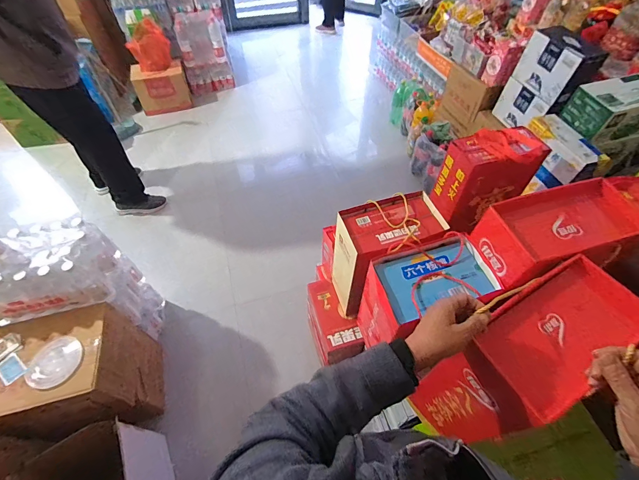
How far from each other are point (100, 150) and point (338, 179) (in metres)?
1.322

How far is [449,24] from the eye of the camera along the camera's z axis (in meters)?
1.976

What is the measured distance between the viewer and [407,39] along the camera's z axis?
240.6cm

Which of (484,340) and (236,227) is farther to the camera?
(236,227)

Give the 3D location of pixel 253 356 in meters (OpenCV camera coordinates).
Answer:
(-0.304, 0.532, 1.503)

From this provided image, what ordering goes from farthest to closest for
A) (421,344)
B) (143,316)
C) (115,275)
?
(143,316), (115,275), (421,344)

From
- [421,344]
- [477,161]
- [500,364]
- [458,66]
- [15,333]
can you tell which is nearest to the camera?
[421,344]

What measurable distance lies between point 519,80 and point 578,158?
2.356 ft

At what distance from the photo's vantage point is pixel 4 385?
936 mm

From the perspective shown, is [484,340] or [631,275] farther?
[631,275]

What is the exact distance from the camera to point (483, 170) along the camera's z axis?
0.979m

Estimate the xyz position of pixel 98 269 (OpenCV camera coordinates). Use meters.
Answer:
(-0.744, 0.099, 1.093)

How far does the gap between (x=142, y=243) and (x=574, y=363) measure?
2079 mm

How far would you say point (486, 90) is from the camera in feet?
5.706

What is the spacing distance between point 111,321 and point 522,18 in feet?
8.072

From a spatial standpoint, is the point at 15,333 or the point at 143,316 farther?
the point at 143,316

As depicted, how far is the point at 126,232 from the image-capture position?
6.439 ft

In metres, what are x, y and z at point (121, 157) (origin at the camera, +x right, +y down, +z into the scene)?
(-1.095, -0.456, 1.767)

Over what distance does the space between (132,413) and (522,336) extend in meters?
1.184

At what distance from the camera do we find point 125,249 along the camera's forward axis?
1925 mm

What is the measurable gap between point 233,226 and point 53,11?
47.32 inches

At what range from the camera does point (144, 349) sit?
1280mm

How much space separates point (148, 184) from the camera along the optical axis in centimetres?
205.3
